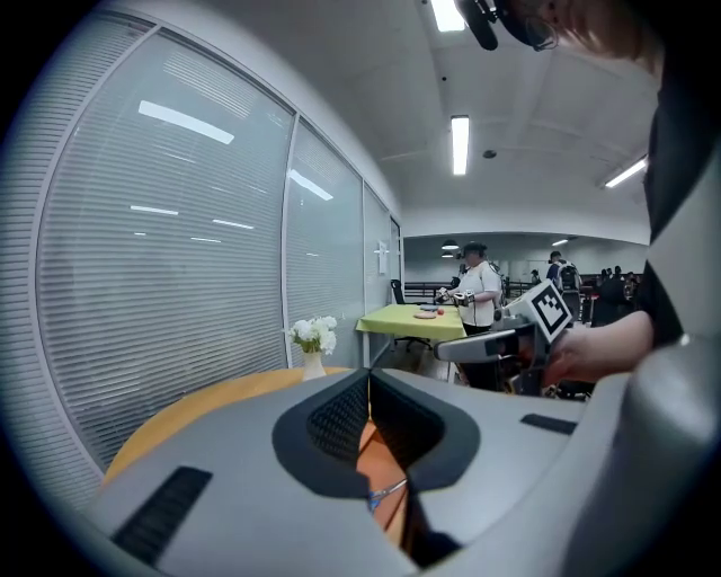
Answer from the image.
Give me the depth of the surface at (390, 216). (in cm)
Roughly 297.4 cm from the viewpoint.

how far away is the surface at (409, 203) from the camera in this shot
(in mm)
That's 3667 mm.

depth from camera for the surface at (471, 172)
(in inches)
Looks like 116.0 in.

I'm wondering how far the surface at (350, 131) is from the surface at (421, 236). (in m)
2.653 m or so.

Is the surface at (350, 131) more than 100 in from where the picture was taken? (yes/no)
no

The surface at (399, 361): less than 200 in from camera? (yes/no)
yes

